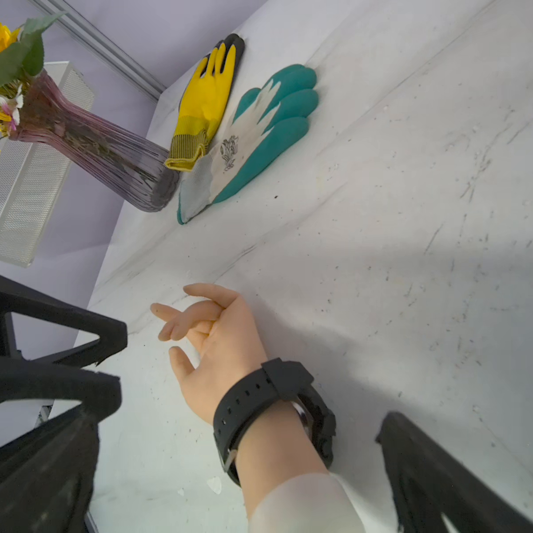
Reaching the teal glove near column 269, row 125 means the fingers travel 32 millimetres right, 66 millimetres up and 278 millimetres forward.
Only counting the approach direction, the black watch near column 281, row 380 is forward of the fingertip plane by 61 millimetres.
From the hand's current position, the black watch near column 281, row 380 is to the right.
